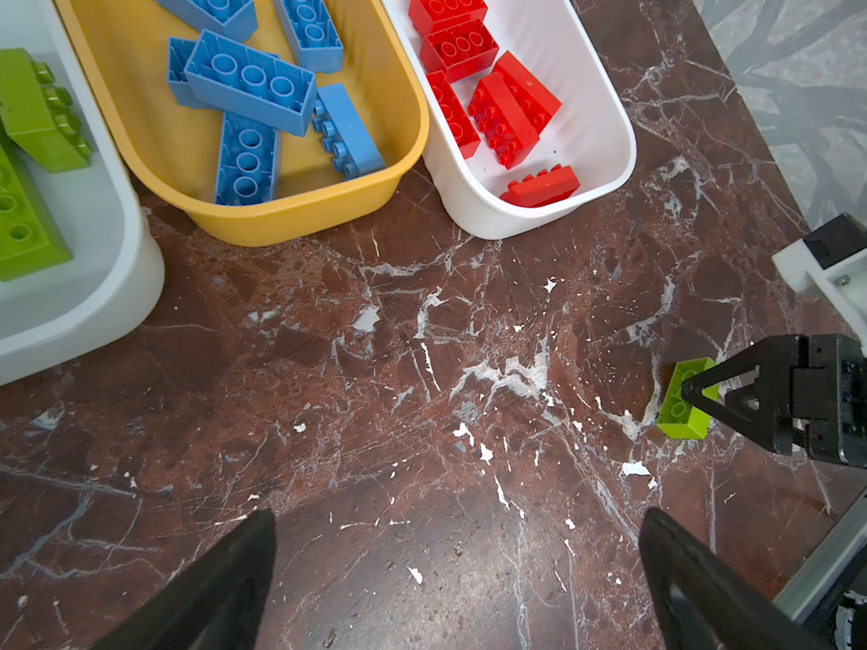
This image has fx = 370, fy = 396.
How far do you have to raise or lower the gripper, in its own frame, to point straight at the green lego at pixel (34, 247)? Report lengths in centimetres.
Up: 3.6 cm
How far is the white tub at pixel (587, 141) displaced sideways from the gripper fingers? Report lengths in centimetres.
Right: 12.0 cm
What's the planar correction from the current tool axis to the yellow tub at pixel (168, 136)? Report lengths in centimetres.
Left: 18.5 cm, up: 8.3 cm
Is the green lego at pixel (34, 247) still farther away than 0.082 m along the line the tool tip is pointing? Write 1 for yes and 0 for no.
1
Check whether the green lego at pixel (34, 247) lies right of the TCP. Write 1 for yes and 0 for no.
0
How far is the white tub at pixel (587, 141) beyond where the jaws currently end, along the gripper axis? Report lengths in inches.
11.6 in
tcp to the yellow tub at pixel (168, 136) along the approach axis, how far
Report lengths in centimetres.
20.4 cm
